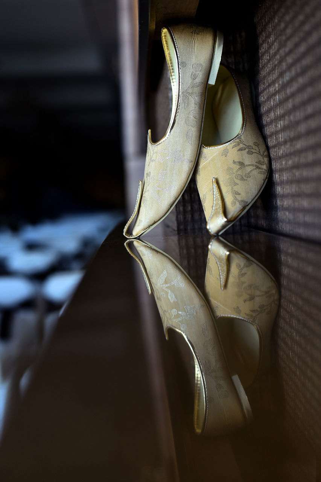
The actual length of the gold embroidered shoe located at x=183, y=124 is close to 27 centimeters.
In camera coordinates, the gold embroidered shoe located at x=183, y=124 has a depth of 63 centimeters.
